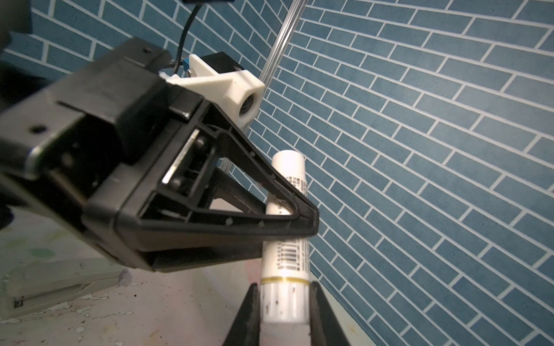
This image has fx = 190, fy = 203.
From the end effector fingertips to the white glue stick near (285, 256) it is 18 mm.
